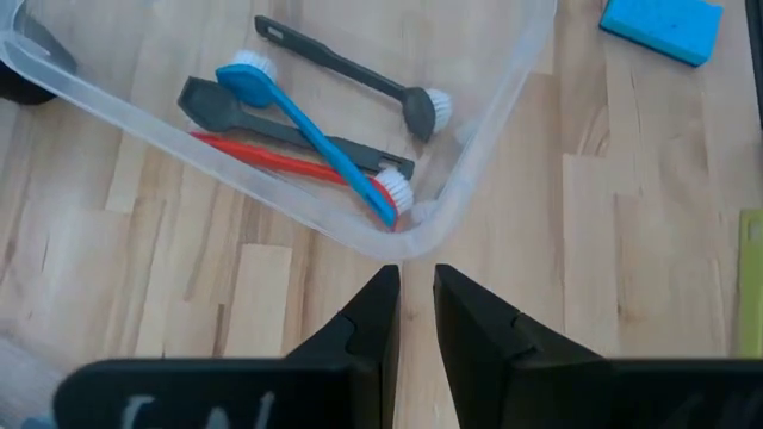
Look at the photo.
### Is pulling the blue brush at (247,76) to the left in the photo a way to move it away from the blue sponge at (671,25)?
yes

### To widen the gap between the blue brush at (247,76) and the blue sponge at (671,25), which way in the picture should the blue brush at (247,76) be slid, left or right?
left

